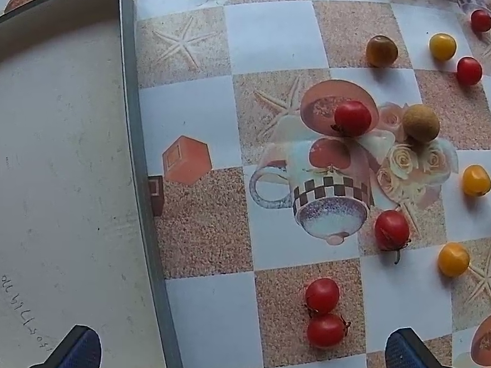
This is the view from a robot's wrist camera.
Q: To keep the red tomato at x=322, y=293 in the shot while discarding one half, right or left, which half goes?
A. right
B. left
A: B
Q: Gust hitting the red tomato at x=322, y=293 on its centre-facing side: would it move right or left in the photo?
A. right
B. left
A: A
